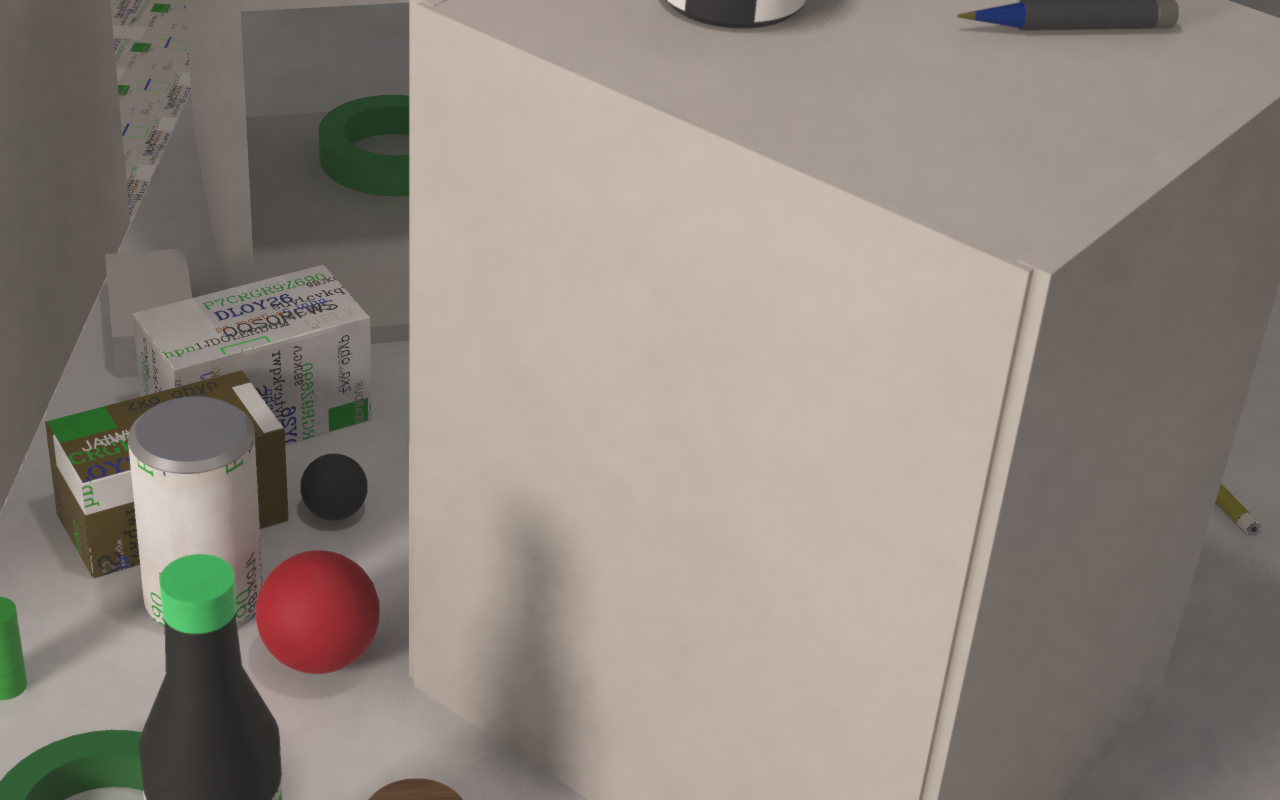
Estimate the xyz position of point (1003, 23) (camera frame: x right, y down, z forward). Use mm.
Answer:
(159, -165, 904)

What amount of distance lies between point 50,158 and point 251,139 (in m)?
0.38

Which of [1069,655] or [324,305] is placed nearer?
[1069,655]

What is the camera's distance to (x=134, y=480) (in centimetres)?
110.1

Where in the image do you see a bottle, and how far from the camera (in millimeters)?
(206, 697), 861 millimeters

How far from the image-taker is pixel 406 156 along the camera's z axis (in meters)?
1.52

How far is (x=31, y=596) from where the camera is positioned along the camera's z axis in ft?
3.83

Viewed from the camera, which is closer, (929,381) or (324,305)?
(929,381)

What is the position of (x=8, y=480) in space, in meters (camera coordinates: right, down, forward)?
(-0.554, 0.071, 1.814)

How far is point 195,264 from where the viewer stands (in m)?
1.45

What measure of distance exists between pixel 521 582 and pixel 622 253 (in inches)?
8.60

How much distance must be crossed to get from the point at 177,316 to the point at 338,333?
0.10m

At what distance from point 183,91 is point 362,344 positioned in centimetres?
214.4

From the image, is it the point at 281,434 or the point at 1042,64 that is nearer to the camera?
the point at 1042,64

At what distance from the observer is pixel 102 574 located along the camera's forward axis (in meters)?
1.18

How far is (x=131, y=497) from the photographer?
3.816 feet

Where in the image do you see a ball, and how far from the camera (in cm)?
[333, 486], 121.2 cm

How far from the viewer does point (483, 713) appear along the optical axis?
1.10 meters

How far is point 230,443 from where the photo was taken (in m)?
1.09
